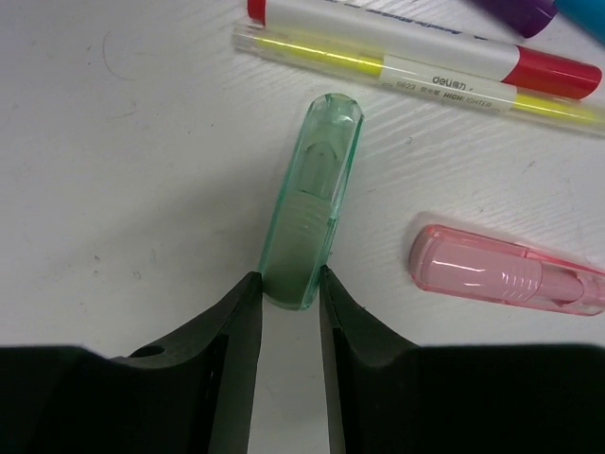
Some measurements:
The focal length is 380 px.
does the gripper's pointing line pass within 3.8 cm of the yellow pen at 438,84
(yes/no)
no
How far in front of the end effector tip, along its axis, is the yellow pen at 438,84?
4.2 cm along the approach axis.
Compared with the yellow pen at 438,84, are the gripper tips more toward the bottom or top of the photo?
The gripper tips are nearer the bottom of the photo than the yellow pen at 438,84.
